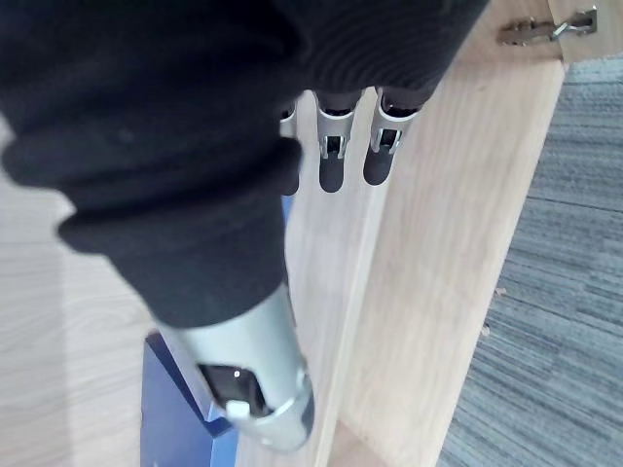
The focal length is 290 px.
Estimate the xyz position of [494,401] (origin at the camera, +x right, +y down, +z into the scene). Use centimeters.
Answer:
(36.5, 29.8, 56.1)

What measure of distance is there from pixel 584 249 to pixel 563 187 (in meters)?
0.102

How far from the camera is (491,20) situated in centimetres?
34.8

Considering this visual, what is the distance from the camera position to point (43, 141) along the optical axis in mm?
46

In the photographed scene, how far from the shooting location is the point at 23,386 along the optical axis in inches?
15.35

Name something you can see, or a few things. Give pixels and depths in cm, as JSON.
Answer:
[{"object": "blue folder", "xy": [175, 408], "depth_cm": 39.9}]

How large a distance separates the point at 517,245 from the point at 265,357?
1.971ft

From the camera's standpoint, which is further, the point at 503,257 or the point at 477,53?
the point at 503,257

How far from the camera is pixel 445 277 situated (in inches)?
21.42

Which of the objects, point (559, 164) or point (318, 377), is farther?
point (559, 164)

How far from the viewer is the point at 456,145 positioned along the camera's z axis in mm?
507

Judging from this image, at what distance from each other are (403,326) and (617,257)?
34.9cm

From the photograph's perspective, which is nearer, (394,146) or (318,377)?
(394,146)

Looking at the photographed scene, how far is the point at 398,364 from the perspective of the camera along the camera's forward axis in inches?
24.76

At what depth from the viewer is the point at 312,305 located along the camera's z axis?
0.786 feet

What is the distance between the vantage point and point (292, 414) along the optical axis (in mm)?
78

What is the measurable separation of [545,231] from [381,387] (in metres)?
0.448

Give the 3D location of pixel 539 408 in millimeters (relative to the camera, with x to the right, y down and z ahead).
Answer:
(413, 284, 508)
